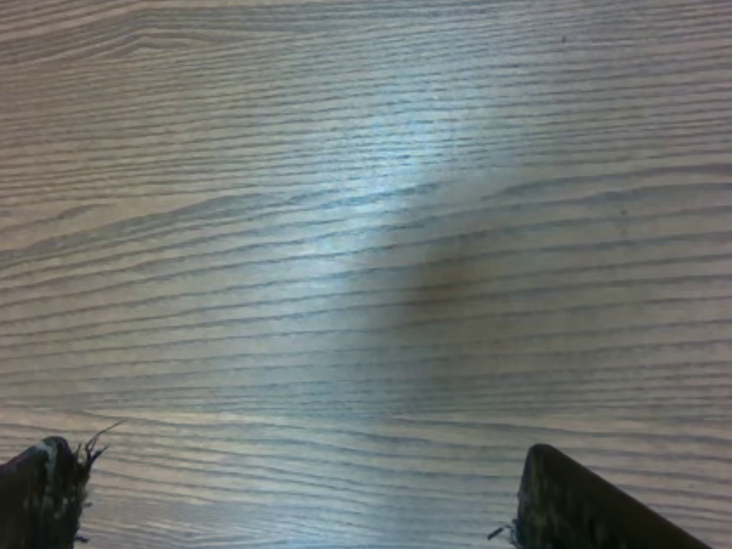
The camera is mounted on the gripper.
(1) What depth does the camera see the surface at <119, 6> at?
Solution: Seen from the camera, the surface at <119, 6> lies at a depth of 287 millimeters.
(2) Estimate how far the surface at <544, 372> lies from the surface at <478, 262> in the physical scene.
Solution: The distance separating the surface at <478, 262> and the surface at <544, 372> is roughly 63 millimeters.
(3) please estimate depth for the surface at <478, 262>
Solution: Seen from the camera, the surface at <478, 262> lies at a depth of 286 millimeters.
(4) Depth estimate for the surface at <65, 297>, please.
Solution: Looking through the camera, the surface at <65, 297> is about 311 millimeters away.
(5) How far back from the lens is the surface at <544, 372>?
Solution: The surface at <544, 372> is at a depth of 290 millimeters.
